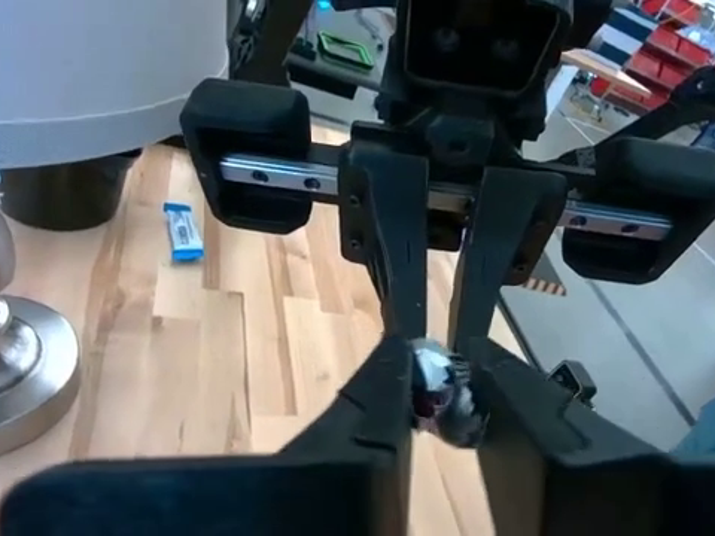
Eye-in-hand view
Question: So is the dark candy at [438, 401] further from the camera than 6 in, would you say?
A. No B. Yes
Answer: A

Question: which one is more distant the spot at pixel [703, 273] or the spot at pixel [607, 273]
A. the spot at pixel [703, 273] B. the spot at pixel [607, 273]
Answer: A

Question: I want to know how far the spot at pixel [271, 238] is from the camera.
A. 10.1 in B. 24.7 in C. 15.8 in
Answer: B

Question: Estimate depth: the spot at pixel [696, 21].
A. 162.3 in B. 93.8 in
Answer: A

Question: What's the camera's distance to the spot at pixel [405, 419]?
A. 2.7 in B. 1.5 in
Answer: A

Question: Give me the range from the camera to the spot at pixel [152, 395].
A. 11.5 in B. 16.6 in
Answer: B

